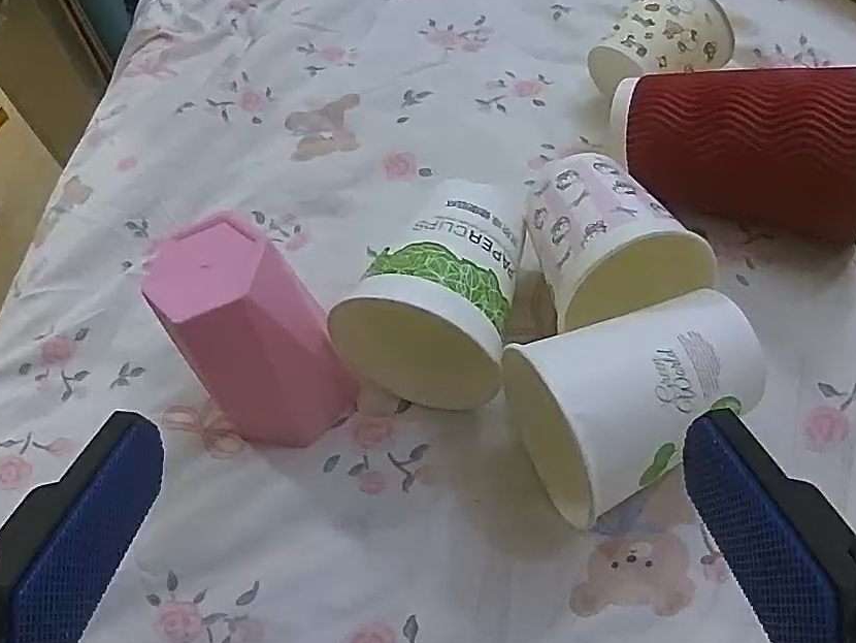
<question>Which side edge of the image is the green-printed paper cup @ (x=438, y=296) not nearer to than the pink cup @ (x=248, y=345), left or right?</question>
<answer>Left</answer>
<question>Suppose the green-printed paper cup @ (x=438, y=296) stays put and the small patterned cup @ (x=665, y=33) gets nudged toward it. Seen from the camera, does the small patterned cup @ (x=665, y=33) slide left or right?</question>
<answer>Left</answer>
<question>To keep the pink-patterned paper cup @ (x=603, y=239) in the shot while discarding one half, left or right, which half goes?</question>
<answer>Left</answer>
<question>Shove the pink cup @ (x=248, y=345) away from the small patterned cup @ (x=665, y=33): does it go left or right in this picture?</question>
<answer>Left</answer>
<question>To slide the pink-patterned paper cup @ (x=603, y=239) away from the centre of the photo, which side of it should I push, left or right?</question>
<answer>Left</answer>
